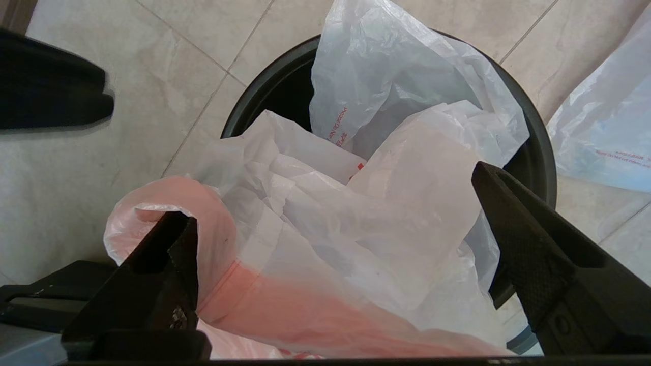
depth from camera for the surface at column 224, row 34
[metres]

It's 0.483 metres away.

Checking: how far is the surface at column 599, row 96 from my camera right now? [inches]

It's roughly 14.7 inches from the lens.

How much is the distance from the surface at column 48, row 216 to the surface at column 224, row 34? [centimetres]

approx 47.9 centimetres

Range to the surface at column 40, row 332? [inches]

Around 13.9 inches.

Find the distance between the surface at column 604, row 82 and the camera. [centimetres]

Roughly 36.7 centimetres from the viewpoint.

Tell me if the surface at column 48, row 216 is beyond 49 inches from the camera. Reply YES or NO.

NO

